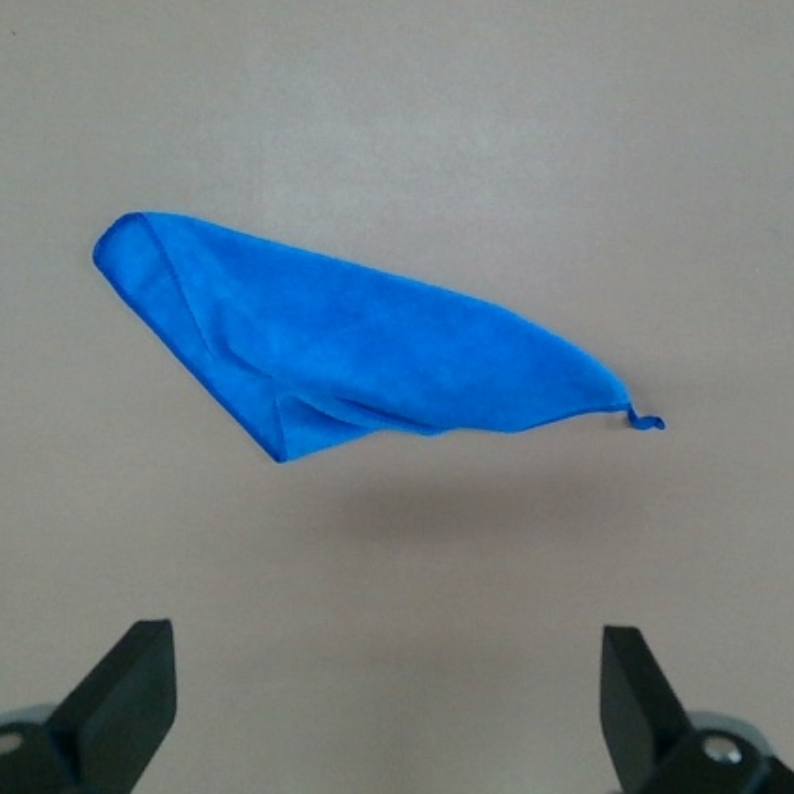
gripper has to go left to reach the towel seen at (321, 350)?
Yes.
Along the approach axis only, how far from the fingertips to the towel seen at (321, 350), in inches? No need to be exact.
15 inches along the approach axis.
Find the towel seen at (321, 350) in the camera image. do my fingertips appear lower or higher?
In the camera image, the fingertips appear lower than the towel seen at (321, 350).
